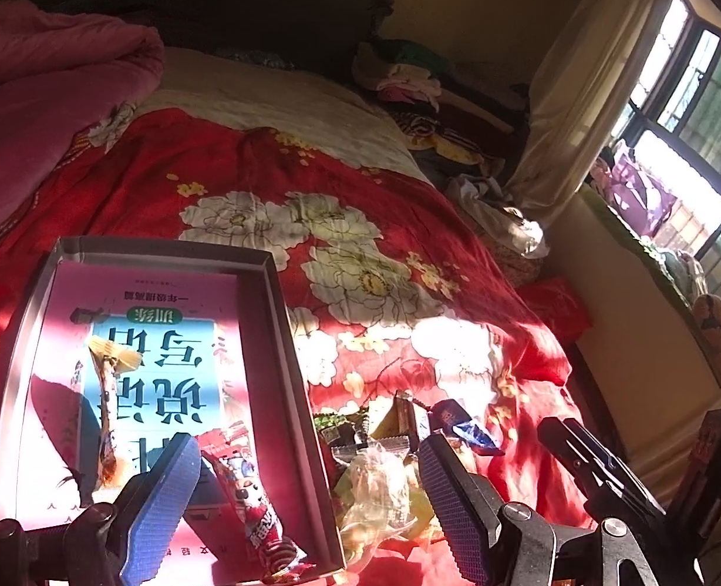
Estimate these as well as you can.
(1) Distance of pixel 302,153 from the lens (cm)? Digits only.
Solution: 64.1
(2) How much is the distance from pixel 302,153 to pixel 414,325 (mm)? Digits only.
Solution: 415
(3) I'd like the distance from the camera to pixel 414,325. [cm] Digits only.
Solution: 40.6
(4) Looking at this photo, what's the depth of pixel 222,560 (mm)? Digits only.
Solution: 176
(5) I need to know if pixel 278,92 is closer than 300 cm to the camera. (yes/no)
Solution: yes
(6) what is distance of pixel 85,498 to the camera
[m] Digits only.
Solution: 0.158
